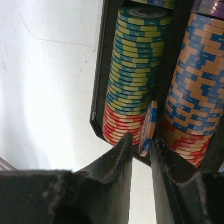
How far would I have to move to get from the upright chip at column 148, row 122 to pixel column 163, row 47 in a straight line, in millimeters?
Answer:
Close to 51 mm.
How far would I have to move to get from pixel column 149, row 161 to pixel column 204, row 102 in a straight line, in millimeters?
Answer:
Close to 82 mm.
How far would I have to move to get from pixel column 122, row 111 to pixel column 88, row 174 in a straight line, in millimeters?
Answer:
Close to 83 mm.
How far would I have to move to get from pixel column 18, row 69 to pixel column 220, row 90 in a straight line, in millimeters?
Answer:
Close to 323 mm.
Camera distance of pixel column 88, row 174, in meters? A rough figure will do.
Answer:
Maybe 0.08 m.
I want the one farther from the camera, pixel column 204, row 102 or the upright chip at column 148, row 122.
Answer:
My answer is the upright chip at column 148, row 122.
